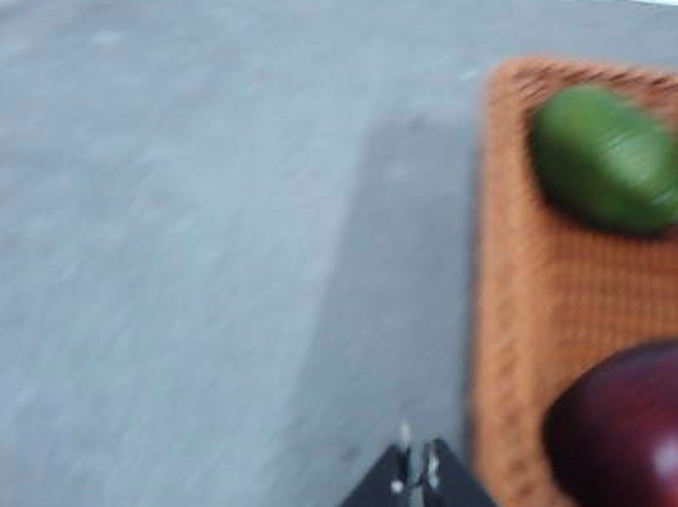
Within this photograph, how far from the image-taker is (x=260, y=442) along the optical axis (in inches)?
10.62

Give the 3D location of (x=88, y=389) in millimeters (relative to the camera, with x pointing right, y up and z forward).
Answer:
(-88, -48, 288)

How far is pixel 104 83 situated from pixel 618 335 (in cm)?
33.2

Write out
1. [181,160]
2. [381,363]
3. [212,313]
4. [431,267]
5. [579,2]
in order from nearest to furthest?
[381,363] → [212,313] → [431,267] → [181,160] → [579,2]

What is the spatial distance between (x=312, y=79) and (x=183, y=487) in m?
0.311

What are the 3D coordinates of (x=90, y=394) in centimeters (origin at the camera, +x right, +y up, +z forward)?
(-8.7, -5.0, 28.6)

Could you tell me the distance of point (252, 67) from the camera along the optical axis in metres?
0.510

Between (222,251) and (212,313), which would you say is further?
(222,251)

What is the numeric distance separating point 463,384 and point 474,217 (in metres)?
0.115

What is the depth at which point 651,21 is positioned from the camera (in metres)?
0.626

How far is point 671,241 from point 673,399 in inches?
7.00

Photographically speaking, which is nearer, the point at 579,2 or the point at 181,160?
the point at 181,160

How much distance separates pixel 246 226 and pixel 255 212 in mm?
12

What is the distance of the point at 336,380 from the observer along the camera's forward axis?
294 mm

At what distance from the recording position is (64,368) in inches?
11.65

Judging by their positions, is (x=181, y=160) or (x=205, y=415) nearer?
(x=205, y=415)

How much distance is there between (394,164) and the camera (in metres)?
0.423

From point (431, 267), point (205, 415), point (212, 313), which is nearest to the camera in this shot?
point (205, 415)

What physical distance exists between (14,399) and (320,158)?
20.1cm

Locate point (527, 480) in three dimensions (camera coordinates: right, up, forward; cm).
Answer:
(4.5, -5.4, 18.2)

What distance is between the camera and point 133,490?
0.832 ft

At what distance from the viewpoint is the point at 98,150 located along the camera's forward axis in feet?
1.379

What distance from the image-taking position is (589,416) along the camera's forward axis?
0.671 feet
